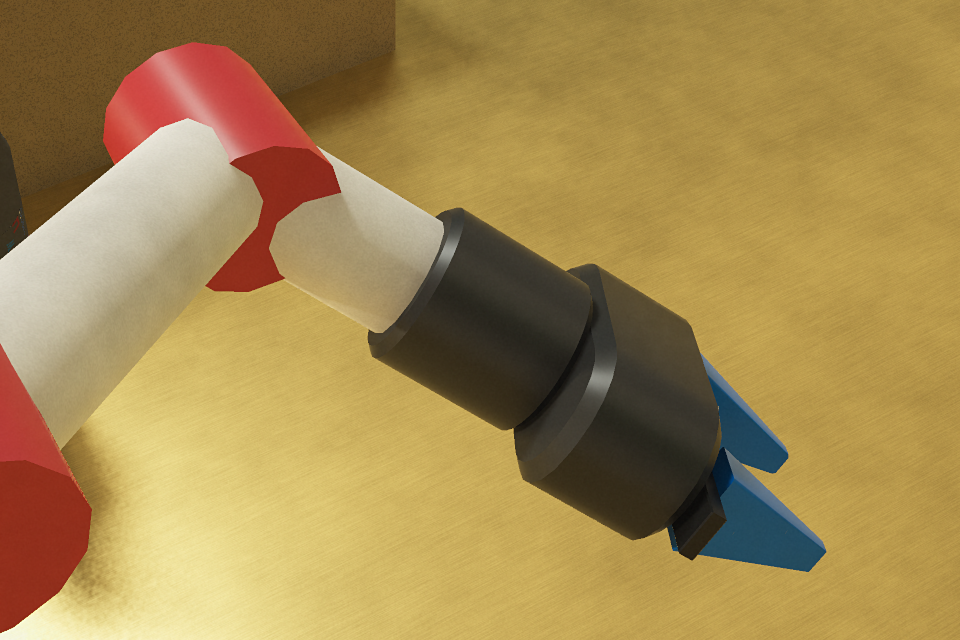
Which is nearer to us in this shot, the point at x=171, y=163 or the point at x=483, y=74?
The point at x=171, y=163
Report the depth value at the point at x=255, y=65. No need to be exact.
Approximately 0.88 meters
ok so the point at x=341, y=175 and the point at x=593, y=262, which one is further away from the camera in this shot
The point at x=593, y=262
